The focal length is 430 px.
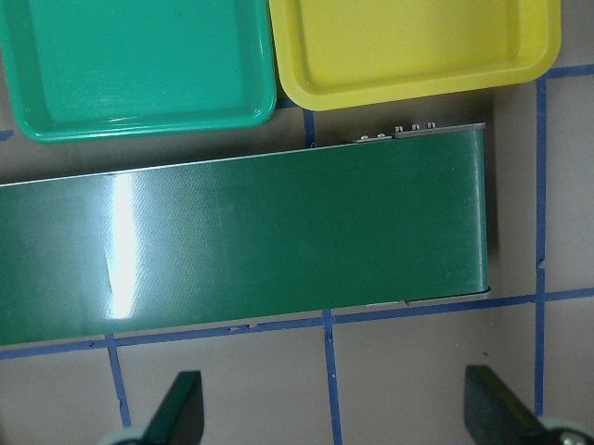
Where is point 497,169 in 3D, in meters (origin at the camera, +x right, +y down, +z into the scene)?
(0.206, -0.055, 0.447)

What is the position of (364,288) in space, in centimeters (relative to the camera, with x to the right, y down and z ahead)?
(6.0, 6.1, 39.8)

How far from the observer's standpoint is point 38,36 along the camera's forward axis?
416 mm

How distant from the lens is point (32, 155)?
1.441ft

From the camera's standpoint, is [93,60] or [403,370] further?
[403,370]

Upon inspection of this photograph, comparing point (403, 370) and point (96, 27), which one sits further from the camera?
point (403, 370)

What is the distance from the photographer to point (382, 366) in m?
0.49

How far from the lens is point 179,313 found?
1.321ft

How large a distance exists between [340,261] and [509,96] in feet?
0.79

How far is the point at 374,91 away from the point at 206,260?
22.0 centimetres

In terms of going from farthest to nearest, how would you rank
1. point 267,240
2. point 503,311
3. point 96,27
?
point 503,311 > point 96,27 > point 267,240

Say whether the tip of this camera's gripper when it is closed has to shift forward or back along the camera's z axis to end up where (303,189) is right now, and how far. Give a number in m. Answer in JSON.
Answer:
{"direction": "forward", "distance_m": 0.221}

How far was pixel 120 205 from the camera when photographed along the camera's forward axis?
1.258ft

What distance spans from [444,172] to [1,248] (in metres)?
0.40

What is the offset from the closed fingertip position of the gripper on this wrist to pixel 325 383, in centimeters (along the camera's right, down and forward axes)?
(1.8, 12.6, 33.2)

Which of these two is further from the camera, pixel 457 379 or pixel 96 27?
pixel 457 379

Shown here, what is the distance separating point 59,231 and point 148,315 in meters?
0.11

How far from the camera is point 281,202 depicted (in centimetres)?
38.3

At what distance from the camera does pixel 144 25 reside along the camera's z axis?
1.362 ft

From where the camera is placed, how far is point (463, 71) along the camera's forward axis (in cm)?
41.5

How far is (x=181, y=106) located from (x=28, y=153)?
0.17 m

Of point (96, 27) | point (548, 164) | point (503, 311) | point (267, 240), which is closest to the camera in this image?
point (267, 240)

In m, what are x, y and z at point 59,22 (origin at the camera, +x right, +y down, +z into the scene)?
(-0.230, -0.193, 0.414)

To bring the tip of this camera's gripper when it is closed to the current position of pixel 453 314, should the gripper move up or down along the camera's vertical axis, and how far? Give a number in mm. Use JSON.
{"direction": "down", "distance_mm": 44}

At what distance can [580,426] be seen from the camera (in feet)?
1.67

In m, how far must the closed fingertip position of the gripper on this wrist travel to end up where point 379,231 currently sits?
0.24

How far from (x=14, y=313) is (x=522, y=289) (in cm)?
51.6
